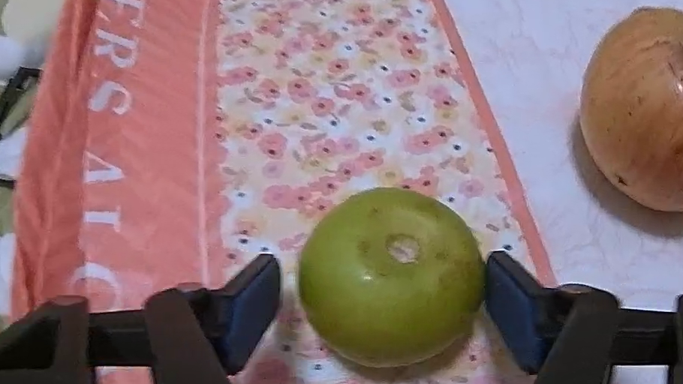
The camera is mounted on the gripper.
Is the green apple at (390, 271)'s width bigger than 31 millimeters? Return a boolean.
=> True
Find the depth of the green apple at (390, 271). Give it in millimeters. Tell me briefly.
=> 133 millimeters from the camera.
